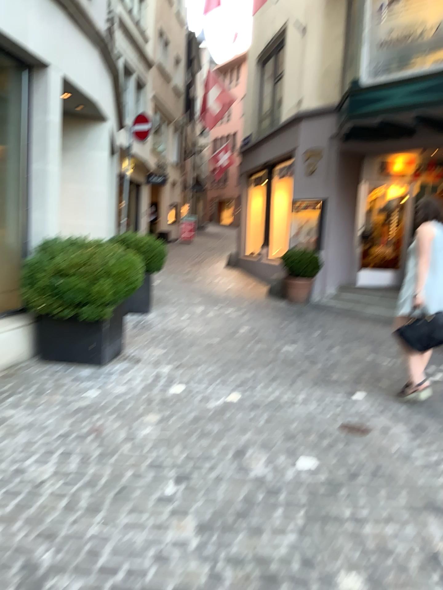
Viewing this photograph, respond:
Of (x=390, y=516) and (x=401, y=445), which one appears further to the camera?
(x=401, y=445)

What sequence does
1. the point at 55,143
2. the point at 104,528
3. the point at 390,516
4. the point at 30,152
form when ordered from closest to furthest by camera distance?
the point at 104,528, the point at 390,516, the point at 30,152, the point at 55,143

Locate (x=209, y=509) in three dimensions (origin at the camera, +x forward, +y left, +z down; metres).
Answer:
(2.38, 0.05, 1.08)

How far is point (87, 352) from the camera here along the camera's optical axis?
14.2 feet

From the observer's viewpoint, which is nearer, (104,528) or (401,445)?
(104,528)

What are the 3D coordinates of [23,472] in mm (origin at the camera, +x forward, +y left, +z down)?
(2574, 1039, 968)

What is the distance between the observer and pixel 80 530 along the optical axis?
2113mm

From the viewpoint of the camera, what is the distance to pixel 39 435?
2990 mm

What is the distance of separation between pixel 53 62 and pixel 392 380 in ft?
13.7

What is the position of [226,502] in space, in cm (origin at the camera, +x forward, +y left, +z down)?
(245, -3, 107)

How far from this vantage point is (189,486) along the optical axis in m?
2.57

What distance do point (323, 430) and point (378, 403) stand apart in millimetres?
652

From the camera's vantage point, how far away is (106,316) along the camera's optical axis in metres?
4.30

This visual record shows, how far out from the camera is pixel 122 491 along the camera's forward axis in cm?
246

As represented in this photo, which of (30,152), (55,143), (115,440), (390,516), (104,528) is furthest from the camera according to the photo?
(55,143)

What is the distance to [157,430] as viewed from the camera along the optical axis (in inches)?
125

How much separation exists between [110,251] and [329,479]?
9.13ft

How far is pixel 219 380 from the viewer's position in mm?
4320

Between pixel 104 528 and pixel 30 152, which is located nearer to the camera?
pixel 104 528

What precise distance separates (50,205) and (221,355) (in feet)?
7.22

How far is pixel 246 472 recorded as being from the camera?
9.07 ft

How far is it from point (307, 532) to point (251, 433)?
1.06 metres

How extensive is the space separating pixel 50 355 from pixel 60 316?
41cm
